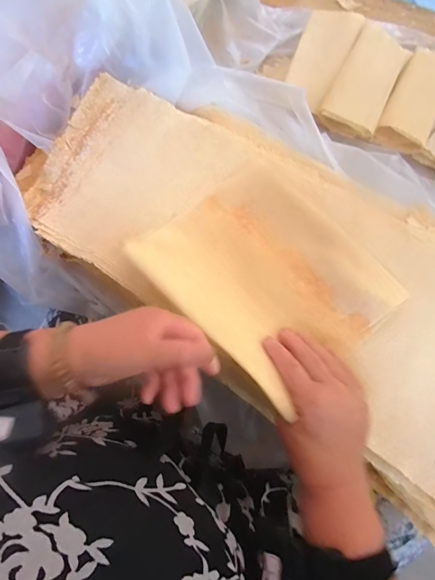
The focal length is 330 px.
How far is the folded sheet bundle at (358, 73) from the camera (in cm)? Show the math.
Edges: (391, 36), (339, 133)
Actual size: about 22.1 cm
Size in pixels = sqrt((391 - 339)^2 + (133 - 36)^2) = 110 px
Depth = focal length * actual size / size in pixels = 330 * 22.1 / 110 = 66.3 cm
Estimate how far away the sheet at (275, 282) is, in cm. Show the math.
Edges: (126, 246), (294, 418)
Actual size: about 28.4 cm
Size in pixels = sqrt((294 - 126)^2 + (418 - 246)^2) = 240 px
Depth = focal length * actual size / size in pixels = 330 * 28.4 / 240 = 39.0 cm
